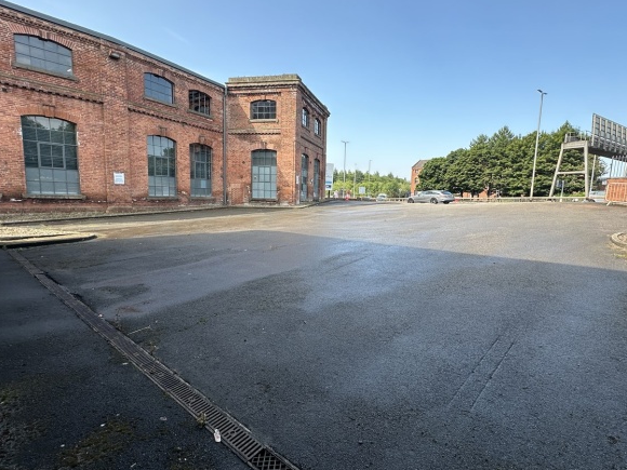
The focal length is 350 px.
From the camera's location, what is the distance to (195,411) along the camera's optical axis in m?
2.64

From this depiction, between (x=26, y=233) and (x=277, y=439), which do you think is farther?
(x=26, y=233)

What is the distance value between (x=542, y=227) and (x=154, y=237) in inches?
515

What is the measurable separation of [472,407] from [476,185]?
56994 millimetres

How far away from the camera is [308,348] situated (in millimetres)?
3546

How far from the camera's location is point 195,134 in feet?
80.3

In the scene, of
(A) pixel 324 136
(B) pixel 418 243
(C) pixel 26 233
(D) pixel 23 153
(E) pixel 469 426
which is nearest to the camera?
(E) pixel 469 426

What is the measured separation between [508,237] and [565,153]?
142 ft

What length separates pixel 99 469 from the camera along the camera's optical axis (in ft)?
6.99

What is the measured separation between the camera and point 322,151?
114ft

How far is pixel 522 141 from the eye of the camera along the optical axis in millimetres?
48901

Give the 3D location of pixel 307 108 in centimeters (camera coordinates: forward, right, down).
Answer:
(2925, -35, -1047)

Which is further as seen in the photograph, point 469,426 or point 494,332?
point 494,332

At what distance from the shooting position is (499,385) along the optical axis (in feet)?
9.01

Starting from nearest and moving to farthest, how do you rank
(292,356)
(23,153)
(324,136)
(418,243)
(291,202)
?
1. (292,356)
2. (418,243)
3. (23,153)
4. (291,202)
5. (324,136)

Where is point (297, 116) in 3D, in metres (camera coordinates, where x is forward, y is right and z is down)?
(26.59, -1.04, -8.93)

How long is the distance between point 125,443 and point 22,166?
1898 cm

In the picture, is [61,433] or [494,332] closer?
[61,433]

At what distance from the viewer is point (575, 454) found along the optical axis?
2.00m

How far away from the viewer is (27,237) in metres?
11.0

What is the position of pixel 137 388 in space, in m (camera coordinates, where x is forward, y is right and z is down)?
(2.97, -1.37, 1.22)

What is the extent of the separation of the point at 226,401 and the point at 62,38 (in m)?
21.4

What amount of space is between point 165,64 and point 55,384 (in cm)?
2343
